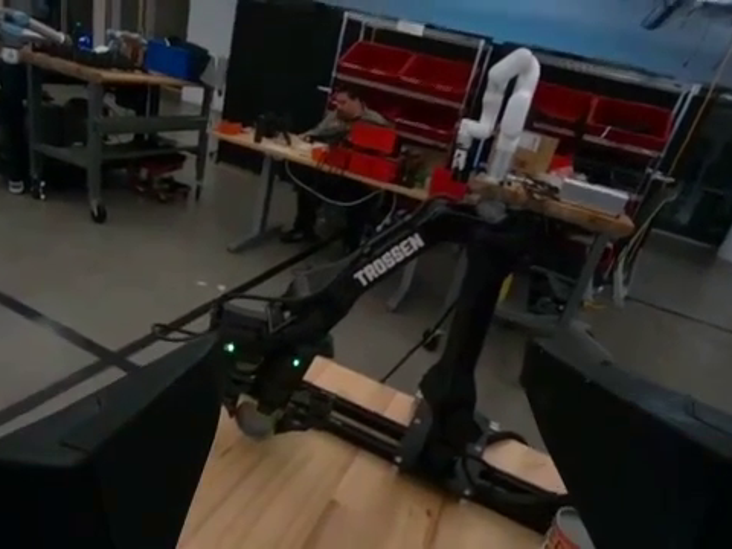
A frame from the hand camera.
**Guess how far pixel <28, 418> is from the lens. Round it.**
Roughly 68 inches

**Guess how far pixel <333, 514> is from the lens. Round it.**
Roughly 25 inches

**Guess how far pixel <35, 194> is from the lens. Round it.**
Roughly 141 inches

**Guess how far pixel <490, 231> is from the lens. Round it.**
Roughly 23 inches

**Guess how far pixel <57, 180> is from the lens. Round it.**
Roughly 145 inches

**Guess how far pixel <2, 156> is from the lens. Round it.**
Roughly 136 inches

